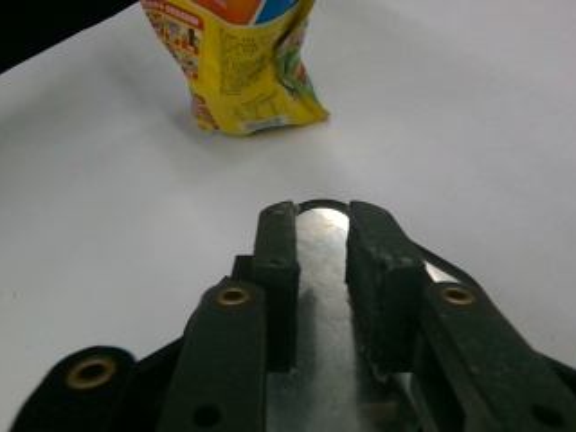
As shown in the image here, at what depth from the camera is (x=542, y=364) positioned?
0.175 feet

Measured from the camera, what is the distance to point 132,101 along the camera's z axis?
336mm

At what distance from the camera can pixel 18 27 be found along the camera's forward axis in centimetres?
46.7

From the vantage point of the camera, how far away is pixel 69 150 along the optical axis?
31.8 centimetres

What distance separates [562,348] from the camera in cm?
17.1

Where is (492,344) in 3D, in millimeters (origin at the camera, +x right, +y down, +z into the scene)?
(30, 19, 57)

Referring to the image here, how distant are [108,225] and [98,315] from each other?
0.211 feet

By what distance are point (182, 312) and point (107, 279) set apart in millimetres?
59

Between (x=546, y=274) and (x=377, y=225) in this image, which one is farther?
(x=546, y=274)

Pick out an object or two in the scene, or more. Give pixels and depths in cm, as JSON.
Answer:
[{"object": "pouch", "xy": [247, 62], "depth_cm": 21.1}]

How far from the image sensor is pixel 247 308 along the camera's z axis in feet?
0.22

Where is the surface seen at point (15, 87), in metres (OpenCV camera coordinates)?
(-0.269, -0.127, 0.384)

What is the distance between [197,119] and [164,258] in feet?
0.33

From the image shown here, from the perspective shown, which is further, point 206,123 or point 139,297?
point 206,123

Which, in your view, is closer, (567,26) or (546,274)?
(546,274)

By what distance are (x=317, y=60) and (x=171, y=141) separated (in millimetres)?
134

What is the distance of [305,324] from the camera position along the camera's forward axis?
0.09 metres

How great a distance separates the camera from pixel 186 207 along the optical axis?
0.26m
